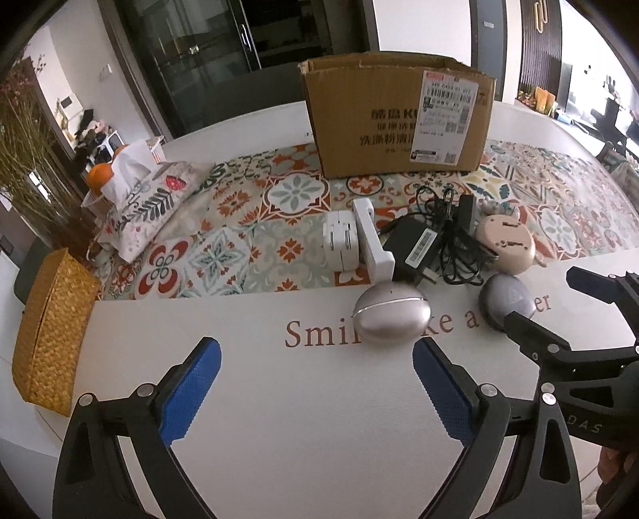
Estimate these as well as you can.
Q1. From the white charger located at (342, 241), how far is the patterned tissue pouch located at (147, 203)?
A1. 307 millimetres

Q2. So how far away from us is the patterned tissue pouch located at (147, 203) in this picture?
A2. 301 millimetres

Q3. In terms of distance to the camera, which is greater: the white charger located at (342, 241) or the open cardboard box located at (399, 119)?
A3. the open cardboard box

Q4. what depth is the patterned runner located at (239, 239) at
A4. 287 millimetres

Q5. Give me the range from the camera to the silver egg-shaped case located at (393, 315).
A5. 176 millimetres

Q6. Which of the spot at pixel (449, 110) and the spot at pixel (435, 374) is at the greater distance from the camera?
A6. the spot at pixel (449, 110)

